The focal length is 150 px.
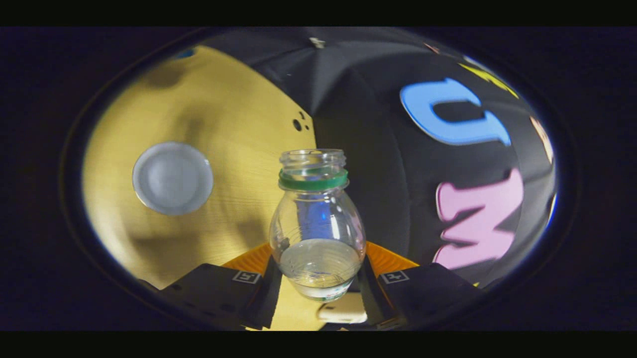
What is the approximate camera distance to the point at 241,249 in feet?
0.633

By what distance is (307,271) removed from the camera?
89mm

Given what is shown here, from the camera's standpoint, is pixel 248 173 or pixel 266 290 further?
pixel 248 173

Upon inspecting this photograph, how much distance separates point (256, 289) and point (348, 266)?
6.3cm

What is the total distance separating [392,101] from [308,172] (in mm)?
482

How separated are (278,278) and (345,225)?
71 millimetres

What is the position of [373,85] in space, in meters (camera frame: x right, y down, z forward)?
(0.198, -0.430, 0.370)

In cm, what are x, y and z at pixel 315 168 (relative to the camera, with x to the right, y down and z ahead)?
(-0.2, -1.4, 8.3)

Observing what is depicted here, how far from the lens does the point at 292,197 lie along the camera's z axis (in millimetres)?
90

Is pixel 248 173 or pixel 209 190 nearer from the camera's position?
pixel 209 190

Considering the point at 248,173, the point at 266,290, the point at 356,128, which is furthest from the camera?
the point at 356,128

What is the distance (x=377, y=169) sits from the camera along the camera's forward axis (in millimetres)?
400

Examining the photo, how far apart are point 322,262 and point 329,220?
0.109 feet

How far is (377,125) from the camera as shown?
0.392 m

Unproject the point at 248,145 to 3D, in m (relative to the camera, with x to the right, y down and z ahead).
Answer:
(-0.134, -0.097, 0.252)

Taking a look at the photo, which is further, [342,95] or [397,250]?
[342,95]

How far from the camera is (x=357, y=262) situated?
94mm

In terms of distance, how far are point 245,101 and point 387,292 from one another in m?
0.399

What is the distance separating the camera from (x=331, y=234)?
0.288ft

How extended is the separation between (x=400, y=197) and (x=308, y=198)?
13.89 inches

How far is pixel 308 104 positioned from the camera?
0.539 metres

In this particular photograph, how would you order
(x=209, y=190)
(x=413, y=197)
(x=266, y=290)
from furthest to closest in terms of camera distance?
(x=413, y=197) > (x=209, y=190) > (x=266, y=290)

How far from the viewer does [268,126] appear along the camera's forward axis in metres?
0.315
